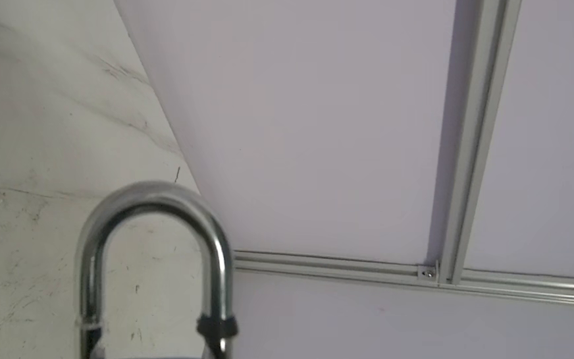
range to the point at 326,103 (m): 0.621
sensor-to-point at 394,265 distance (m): 0.889
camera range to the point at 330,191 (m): 0.760
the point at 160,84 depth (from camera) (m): 0.615
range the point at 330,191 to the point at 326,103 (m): 0.179
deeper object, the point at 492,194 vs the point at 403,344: point at 403,344
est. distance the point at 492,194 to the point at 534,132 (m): 0.116
